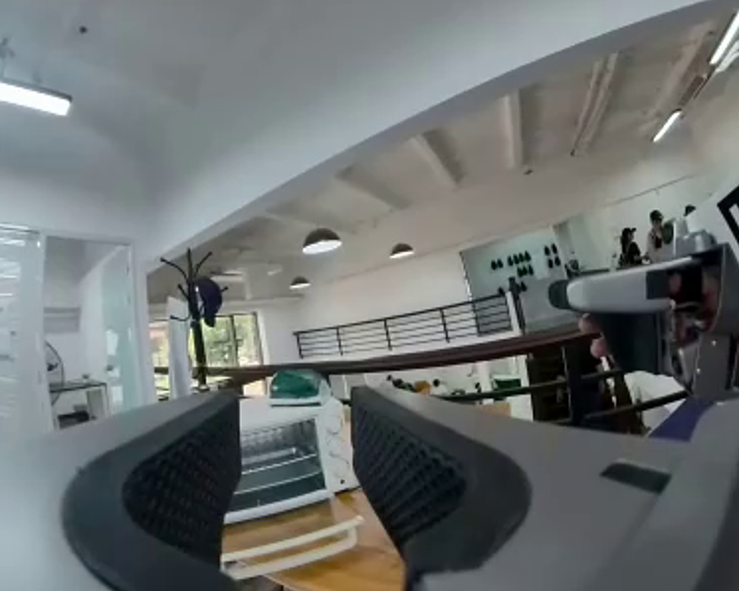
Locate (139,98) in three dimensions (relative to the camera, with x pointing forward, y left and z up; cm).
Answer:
(182.9, 206.1, 179.5)

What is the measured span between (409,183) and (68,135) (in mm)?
5405

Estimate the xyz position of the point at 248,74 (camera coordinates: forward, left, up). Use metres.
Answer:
(1.845, 0.906, 1.774)

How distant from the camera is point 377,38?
4.604ft

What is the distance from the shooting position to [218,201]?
2010 mm

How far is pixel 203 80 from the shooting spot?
6.633 ft

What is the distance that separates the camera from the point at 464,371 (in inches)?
235.44

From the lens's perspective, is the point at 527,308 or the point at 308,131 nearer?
the point at 308,131

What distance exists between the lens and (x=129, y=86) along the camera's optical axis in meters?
1.661

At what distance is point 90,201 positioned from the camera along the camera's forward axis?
195.7cm

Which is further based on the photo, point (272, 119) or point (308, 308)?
point (308, 308)

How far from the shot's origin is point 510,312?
612.7 cm

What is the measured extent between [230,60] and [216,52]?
0.145 meters

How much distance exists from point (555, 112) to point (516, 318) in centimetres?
380.9

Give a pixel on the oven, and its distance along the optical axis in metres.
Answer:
[282, 457], 0.762 metres

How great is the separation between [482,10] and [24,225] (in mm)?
3640

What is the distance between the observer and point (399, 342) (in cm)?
718.1
